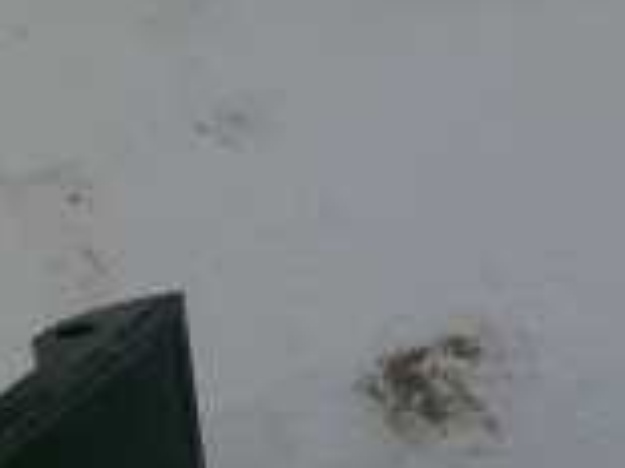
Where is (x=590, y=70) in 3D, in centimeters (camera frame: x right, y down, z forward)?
(6.6, -3.9, 20.1)

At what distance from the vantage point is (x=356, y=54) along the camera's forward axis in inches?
8.09

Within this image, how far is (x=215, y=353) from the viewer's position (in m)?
0.153

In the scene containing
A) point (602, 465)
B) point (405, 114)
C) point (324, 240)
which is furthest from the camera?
point (405, 114)

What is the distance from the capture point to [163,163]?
0.599 feet

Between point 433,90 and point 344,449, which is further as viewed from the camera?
point 433,90

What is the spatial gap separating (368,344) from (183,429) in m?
0.061

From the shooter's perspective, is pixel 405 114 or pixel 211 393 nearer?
pixel 211 393

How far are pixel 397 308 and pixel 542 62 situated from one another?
0.081 metres

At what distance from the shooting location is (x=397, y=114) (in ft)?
0.629

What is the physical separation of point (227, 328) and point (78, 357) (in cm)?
7.2

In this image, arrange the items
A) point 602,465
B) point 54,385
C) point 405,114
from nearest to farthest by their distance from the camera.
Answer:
point 54,385 < point 602,465 < point 405,114

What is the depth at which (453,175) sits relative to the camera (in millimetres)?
179

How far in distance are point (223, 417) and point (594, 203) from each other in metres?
0.085

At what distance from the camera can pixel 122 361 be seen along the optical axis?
8.5 centimetres

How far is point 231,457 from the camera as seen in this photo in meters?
0.140

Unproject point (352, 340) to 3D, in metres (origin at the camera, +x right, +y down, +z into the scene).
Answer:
(0.008, 0.019, 0.154)

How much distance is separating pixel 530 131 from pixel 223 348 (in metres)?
0.082

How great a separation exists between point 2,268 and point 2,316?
0.011 meters

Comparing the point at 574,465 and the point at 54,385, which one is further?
the point at 574,465

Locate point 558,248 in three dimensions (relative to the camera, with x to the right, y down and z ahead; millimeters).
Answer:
(48, 3, 166)

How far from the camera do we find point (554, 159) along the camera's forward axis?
182 millimetres

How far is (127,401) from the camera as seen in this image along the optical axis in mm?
85
